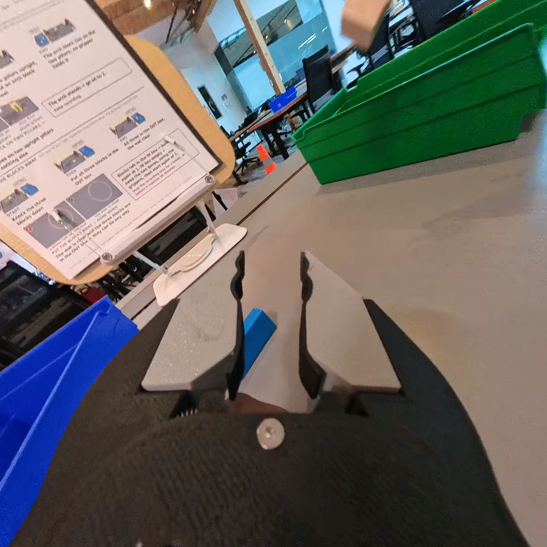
### What's the distance from my viewpoint to the green bin at x=429, y=118?
27.3 centimetres

### How far apart are the blue block at x=257, y=331 and the instruction board at x=89, y=133 in real space, point to point?
36.7 centimetres

### The grey table at x=414, y=266 or the blue bin at x=44, y=370: which one is farther away from the camera?
the blue bin

